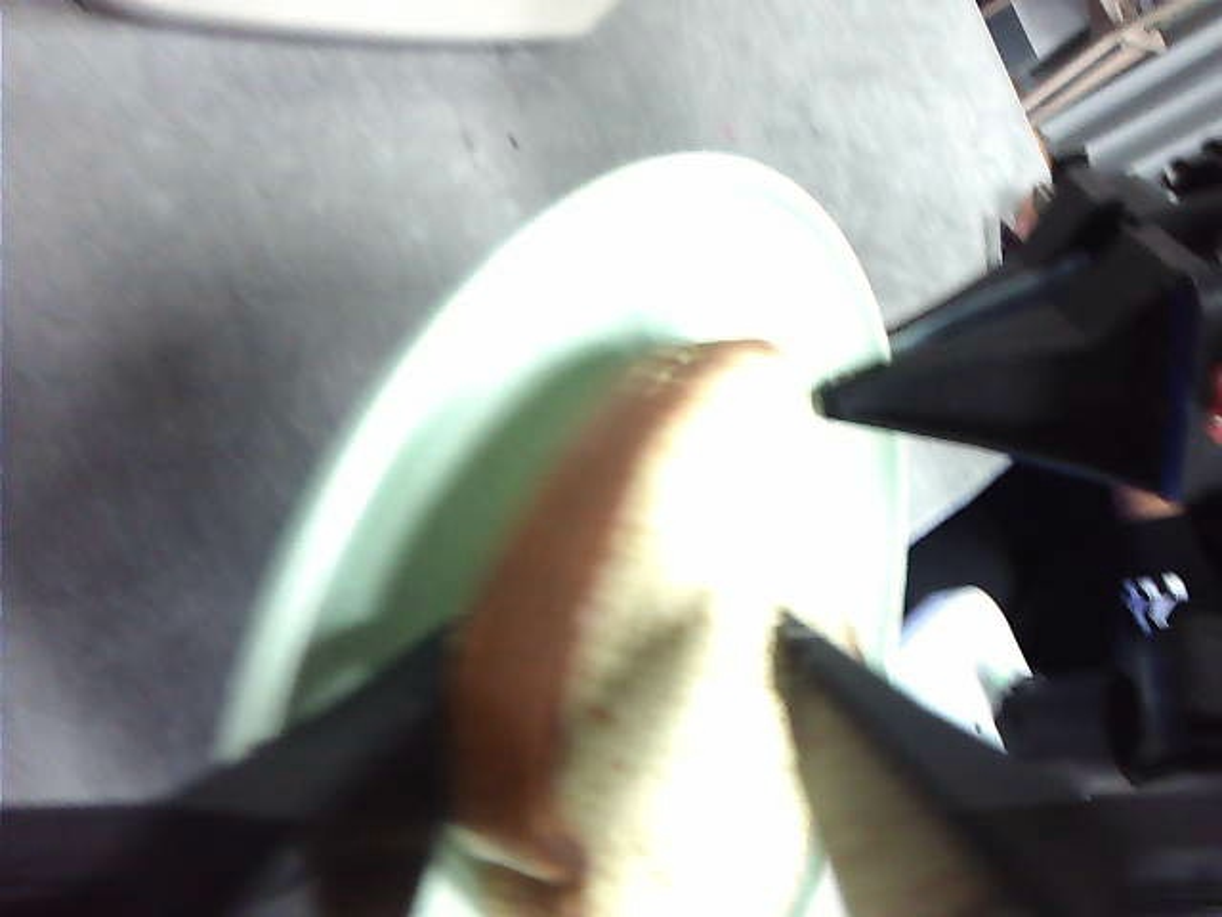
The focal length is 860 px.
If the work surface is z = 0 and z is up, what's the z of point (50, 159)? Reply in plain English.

Its height is 0.0 centimeters.

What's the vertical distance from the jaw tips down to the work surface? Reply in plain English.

The tips are 16.6 centimeters up.

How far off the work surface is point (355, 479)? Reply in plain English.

Its height is 17.6 centimeters.

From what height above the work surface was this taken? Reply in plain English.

It's 27.1 centimeters up.

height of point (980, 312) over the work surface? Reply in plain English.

It's 18.6 centimeters up.

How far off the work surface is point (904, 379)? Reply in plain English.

It's 17.3 centimeters up.

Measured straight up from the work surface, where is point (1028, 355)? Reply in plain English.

Its height is 19.5 centimeters.

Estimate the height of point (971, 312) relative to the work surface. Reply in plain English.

It's 18.4 centimeters up.

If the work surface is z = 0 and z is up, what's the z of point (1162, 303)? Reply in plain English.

Its height is 21.8 centimeters.

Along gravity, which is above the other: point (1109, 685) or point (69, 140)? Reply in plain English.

It's point (1109, 685).

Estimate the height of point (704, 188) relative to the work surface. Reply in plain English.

Its height is 17.0 centimeters.

